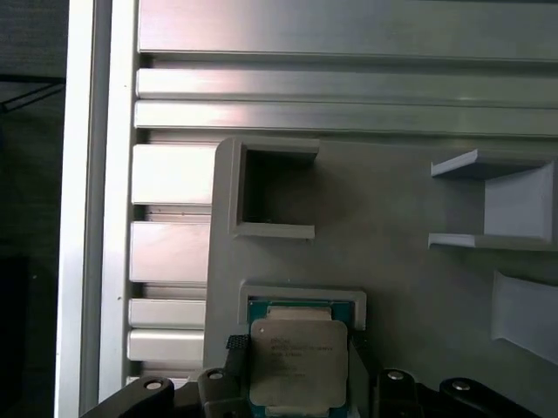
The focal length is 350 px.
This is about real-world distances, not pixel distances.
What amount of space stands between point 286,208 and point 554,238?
110 mm

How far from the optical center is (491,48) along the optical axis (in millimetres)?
180

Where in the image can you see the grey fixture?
(401, 261)

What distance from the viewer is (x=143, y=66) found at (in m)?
0.18

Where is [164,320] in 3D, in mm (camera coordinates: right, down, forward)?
(-58, 56, 177)

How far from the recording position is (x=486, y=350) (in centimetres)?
16.9

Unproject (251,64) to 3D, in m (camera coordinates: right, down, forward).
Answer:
(-0.014, -0.079, 0.184)

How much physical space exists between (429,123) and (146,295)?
173 millimetres

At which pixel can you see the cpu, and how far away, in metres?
(300, 359), 0.149 metres

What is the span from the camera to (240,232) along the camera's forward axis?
13.2cm

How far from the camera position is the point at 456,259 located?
0.17 m

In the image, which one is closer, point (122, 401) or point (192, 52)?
point (122, 401)

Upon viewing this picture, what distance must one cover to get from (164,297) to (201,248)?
1.29 inches

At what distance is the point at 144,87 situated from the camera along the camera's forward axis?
180 millimetres

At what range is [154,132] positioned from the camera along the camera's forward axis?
0.18 metres

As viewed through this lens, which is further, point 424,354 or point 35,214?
point 35,214

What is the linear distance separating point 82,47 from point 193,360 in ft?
0.57

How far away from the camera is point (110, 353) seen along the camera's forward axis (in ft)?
0.58

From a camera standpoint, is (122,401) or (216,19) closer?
(122,401)
